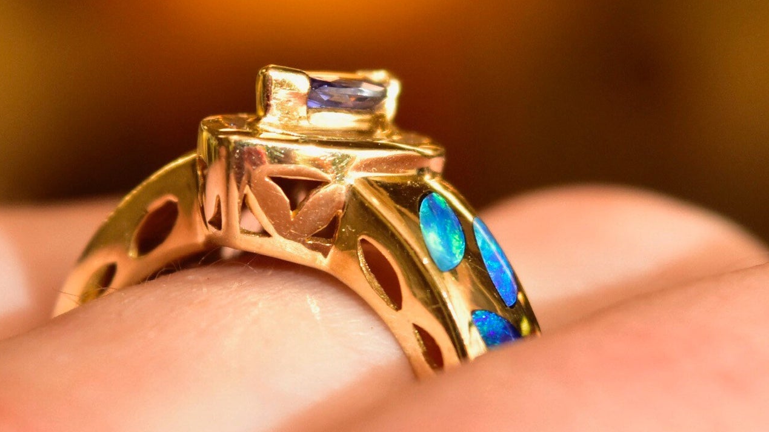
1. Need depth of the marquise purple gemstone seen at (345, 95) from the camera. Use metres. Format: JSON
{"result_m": 0.081}
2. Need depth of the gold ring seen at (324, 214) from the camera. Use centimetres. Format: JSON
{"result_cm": 7.7}
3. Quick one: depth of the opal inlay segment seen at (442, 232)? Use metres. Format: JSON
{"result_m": 0.077}
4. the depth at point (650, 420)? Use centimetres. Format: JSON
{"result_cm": 6.2}
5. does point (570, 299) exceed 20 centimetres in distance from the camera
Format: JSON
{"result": false}
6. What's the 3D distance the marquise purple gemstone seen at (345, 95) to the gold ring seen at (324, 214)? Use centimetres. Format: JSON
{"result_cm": 0.7}
